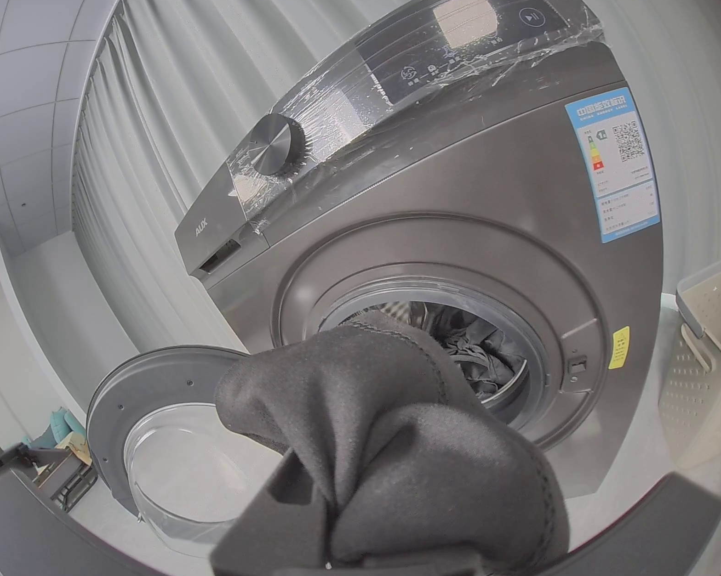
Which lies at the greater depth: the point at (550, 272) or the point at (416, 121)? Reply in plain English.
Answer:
The point at (550, 272), it's more distant.
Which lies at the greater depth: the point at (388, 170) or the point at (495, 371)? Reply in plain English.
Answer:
The point at (495, 371), it's more distant.
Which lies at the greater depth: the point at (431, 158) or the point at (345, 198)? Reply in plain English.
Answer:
The point at (345, 198), it's more distant.
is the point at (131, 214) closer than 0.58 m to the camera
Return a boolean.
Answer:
False
